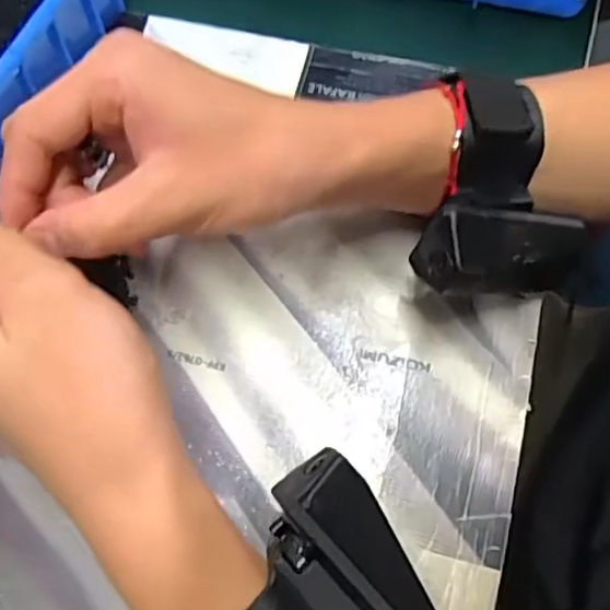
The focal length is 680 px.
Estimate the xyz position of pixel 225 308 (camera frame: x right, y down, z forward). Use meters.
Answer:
(-0.036, 0.002, 0.310)

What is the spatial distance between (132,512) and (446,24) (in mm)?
318

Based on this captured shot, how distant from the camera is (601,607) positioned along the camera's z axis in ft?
1.072

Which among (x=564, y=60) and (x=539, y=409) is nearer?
(x=564, y=60)

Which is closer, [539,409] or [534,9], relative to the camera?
[534,9]

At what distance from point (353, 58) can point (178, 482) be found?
0.258 metres

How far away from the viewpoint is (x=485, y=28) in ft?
1.268

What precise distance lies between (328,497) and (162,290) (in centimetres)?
13.6

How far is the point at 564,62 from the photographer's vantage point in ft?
1.277

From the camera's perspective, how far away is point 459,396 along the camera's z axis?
11.53 inches

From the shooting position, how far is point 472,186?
0.288 meters

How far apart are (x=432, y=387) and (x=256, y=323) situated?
0.269 ft

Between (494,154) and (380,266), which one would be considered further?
(380,266)

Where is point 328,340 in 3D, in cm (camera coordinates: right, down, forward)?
(1.0, 1.6, 30.4)

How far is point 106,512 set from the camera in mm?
186

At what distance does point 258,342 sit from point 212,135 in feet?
0.337

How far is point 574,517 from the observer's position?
387 millimetres

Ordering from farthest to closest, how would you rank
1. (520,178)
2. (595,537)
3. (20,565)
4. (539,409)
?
(539,409) → (595,537) → (520,178) → (20,565)

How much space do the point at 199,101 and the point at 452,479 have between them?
175 mm

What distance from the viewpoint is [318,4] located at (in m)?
0.394

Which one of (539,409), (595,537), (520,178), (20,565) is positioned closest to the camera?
(20,565)

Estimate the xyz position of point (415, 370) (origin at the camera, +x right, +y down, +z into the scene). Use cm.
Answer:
(4.7, 2.8, 29.7)

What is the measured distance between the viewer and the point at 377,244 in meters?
0.323
